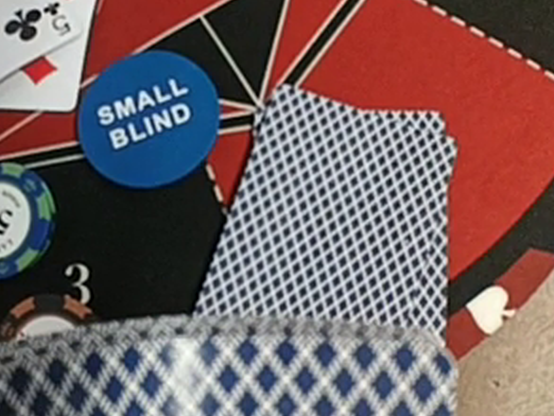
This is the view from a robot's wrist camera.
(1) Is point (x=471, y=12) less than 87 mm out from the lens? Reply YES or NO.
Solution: NO
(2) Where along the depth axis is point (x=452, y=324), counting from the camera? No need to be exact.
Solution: 190 mm
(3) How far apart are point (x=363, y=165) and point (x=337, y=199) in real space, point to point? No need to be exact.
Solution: 14 mm
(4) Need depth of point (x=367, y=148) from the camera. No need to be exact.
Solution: 200 mm
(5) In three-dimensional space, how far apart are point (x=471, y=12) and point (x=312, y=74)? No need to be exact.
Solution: 63 mm
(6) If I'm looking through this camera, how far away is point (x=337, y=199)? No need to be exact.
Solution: 196 mm
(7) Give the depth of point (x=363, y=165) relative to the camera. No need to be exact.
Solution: 199 mm
